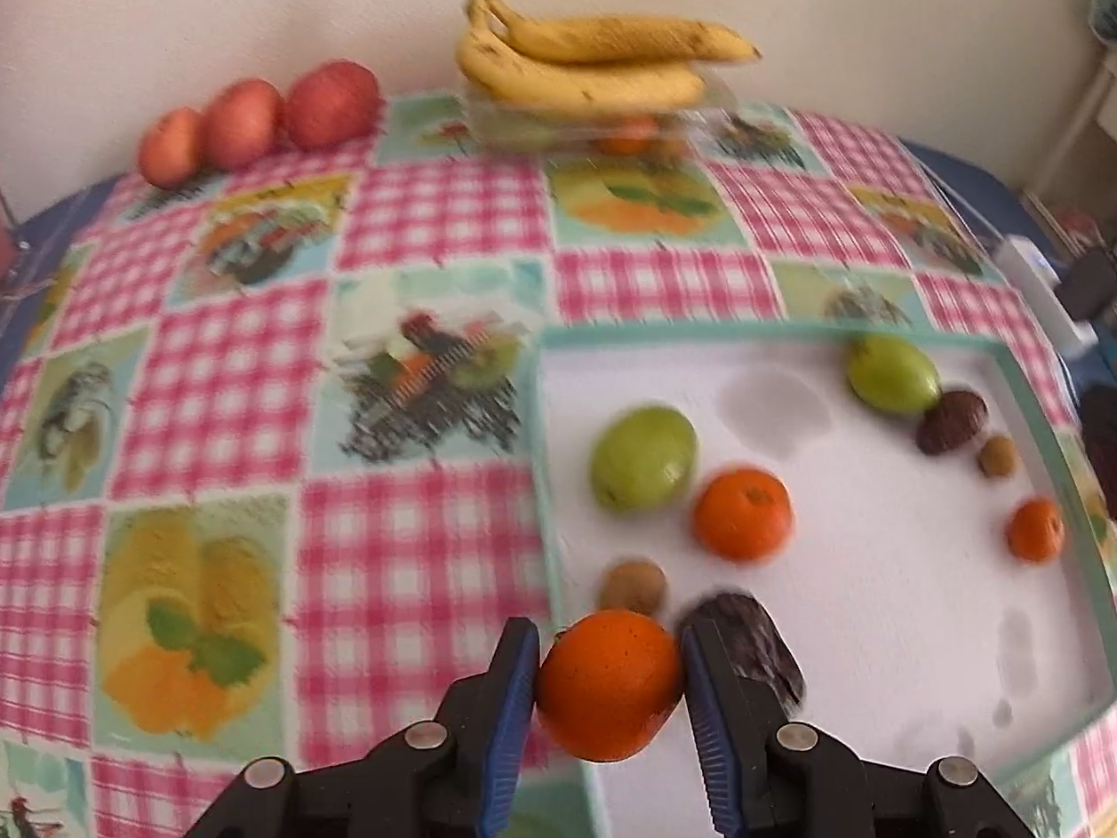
The green fruit at x=641, y=466 — how wide is it in reality, in centimetres?
4.0

What's the as-the-crow-flies distance from the white tray at x=932, y=647 to the green fruit at x=641, y=466, in centimetres?
15.9

Which is at less depth: the small brown round fruit at x=636, y=586 or the orange at x=611, y=675?
orange

What distance separates the orange at x=611, y=675 from the small brown round fruit at x=636, y=586, in centimetres?
8.3

